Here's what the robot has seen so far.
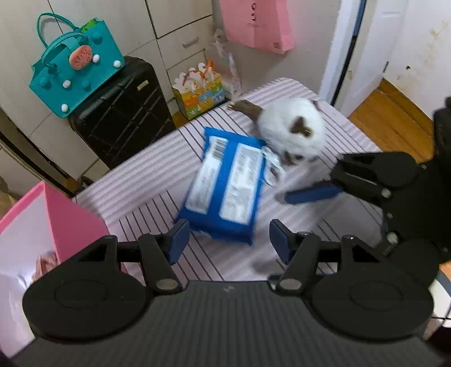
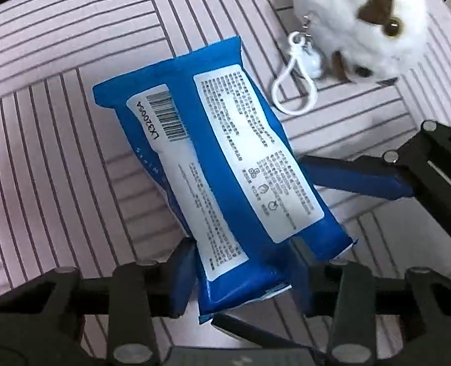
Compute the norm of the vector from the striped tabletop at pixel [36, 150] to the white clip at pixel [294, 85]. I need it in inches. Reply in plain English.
The Euclidean distance from the striped tabletop at pixel [36, 150] to the white clip at pixel [294, 85] measures 5.7 in.
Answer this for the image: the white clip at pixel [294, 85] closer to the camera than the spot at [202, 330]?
No.
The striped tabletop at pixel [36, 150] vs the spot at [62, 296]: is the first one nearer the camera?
No.
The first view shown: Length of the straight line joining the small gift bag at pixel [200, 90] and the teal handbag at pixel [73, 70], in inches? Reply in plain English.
The direct distance between the small gift bag at pixel [200, 90] and the teal handbag at pixel [73, 70] works out to 25.6 in.
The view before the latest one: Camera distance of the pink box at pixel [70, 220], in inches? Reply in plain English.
Looking through the camera, the pink box at pixel [70, 220] is about 5.6 in away.
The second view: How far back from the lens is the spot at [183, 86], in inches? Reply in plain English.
From where the picture was taken, the spot at [183, 86] is about 6.7 in away.
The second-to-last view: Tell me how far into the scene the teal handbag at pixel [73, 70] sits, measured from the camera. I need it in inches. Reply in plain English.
The camera sees the teal handbag at pixel [73, 70] at a depth of 17.3 in.
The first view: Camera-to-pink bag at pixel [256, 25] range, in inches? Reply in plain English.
In camera coordinates, the pink bag at pixel [256, 25] has a depth of 25.5 in.
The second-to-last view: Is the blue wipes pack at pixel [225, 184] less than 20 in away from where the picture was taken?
Yes.
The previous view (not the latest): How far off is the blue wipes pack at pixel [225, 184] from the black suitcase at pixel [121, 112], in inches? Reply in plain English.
The black suitcase at pixel [121, 112] and the blue wipes pack at pixel [225, 184] sit about 22.9 in from each other.
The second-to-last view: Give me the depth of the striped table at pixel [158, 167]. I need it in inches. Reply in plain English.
From the lens, the striped table at pixel [158, 167] is about 10.0 in away.
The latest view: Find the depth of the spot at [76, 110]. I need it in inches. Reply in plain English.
The spot at [76, 110] appears at a camera distance of 7.3 in.
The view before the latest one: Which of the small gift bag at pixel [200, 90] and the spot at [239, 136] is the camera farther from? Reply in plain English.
Between the small gift bag at pixel [200, 90] and the spot at [239, 136], the more distant from the lens is the small gift bag at pixel [200, 90].
